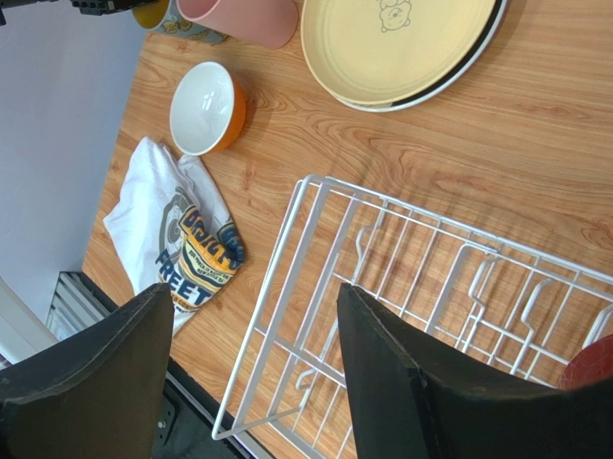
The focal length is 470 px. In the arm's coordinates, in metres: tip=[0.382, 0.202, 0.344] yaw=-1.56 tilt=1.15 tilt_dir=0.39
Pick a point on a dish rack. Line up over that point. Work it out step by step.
Dish rack: at (504, 299)
Where the gripper would land: (500, 293)
Offset right in the picture: about 0.003 m
Offset up in the picture: about -0.005 m
Picture right, in the arm's axes = (cos(yaw), sin(yaw)) = (cos(-1.56), sin(-1.56)) = (0.011, -1.000)
Picture up, in the arm's axes = (-sin(yaw), cos(yaw)) = (1.000, 0.011)
Move = offset right * picture right + offset up * picture up = 0.003 * (0.011, -1.000) + (-0.005) * (1.000, 0.011) = (-0.005, -0.003) m
Target = tip + move = (0.382, 0.202) + (-0.005, -0.003) = (0.377, 0.199) m
Length of the move = sqrt((-0.005)^2 + (-0.003)^2) = 0.006 m
Lined up before moving (within 0.02 m)? 0.006 < 0.02, so yes
